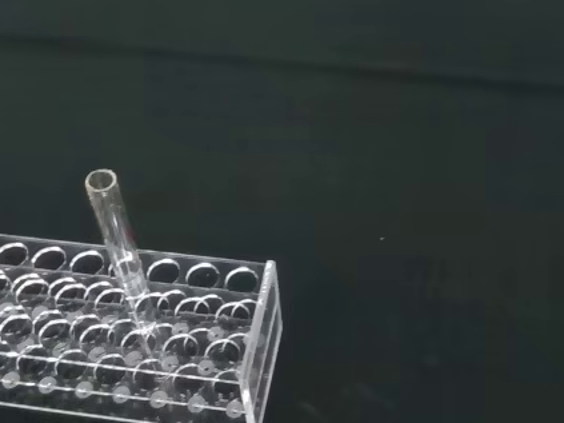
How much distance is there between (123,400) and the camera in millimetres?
509

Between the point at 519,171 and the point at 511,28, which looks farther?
the point at 511,28

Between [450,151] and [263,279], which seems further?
[450,151]

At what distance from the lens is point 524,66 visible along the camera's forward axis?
2.283 ft

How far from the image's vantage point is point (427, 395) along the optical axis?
502 mm

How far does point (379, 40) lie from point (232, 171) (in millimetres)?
200

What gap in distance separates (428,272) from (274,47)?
275 mm

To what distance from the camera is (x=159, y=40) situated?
2.428 ft

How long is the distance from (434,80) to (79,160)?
300 mm

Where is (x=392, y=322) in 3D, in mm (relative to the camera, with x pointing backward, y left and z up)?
(-537, -73, -73)

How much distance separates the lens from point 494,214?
0.592m

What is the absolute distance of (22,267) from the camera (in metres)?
0.509

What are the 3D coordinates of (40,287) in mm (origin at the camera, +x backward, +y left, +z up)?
(-509, 147, -46)

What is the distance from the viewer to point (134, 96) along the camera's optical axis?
69.2cm

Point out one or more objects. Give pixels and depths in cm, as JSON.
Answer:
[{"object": "tube", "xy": [116, 239], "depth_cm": 45.8}, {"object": "rack", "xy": [76, 332], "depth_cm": 50.5}]

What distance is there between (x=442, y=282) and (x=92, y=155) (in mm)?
290

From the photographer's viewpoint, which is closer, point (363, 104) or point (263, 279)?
point (263, 279)

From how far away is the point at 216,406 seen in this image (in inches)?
19.67
